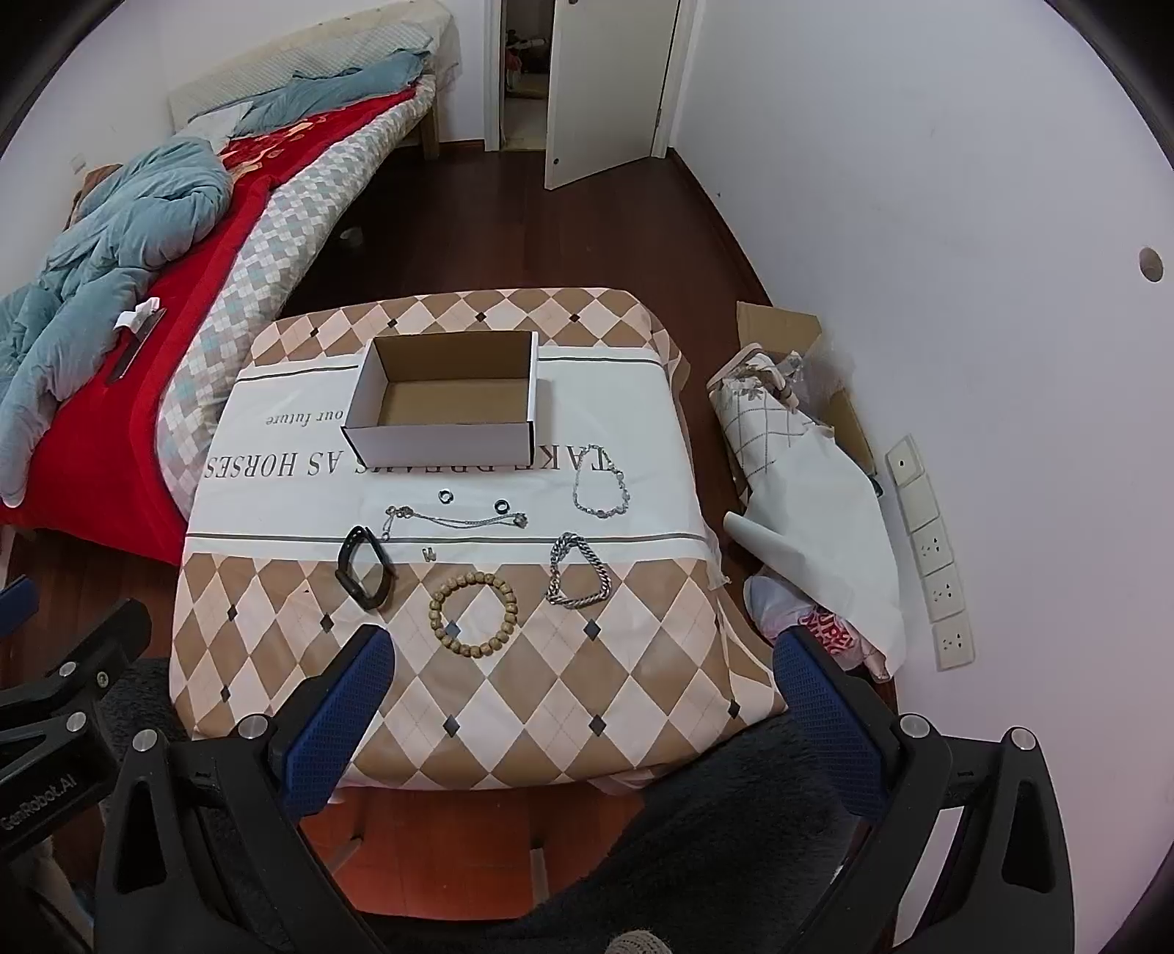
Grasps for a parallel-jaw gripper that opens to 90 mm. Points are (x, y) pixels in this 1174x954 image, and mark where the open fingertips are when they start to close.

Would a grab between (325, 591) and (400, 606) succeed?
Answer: No

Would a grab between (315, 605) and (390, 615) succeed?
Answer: No

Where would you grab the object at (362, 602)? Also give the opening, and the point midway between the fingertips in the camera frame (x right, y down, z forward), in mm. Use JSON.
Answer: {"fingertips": [[331, 565], [405, 575]], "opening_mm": 78, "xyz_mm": [-200, 66, 380]}

